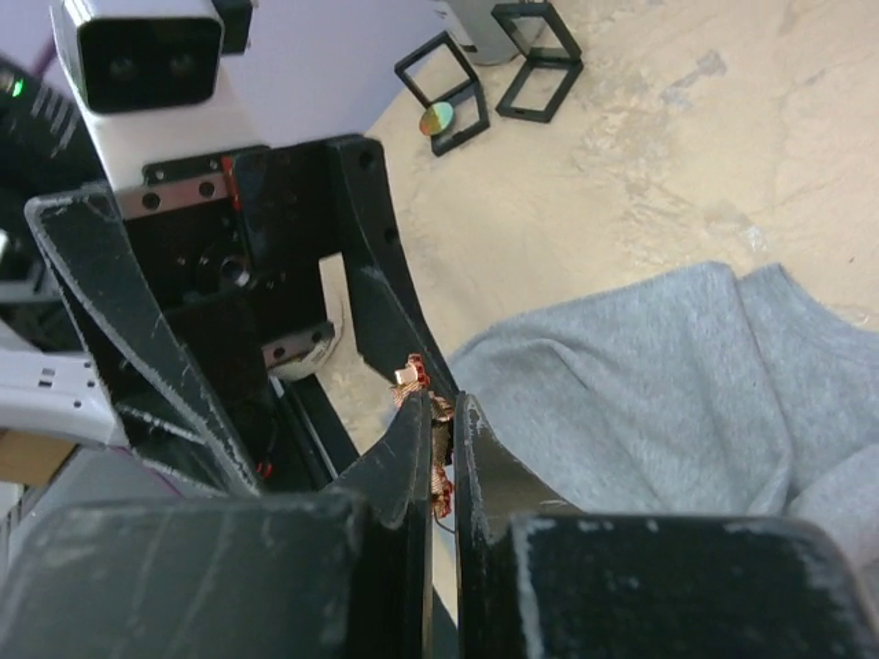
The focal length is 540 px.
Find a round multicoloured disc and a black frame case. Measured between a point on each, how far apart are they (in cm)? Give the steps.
Round multicoloured disc: at (437, 117), depth ≈ 60.3 cm
Black frame case: at (566, 58), depth ≈ 52.6 cm
Offset across the image ≈ 13.1 cm
Depth offset = 60.3 - 52.6 = 7.7 cm
Total distance = sqrt(offset across the image^2 + depth offset^2) = sqrt(13.1^2 + 7.7^2) = 15.2 cm
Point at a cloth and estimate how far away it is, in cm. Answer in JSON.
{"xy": [694, 390], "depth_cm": 35.3}
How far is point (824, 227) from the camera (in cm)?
35.1
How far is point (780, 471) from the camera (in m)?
0.289
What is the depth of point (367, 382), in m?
0.530
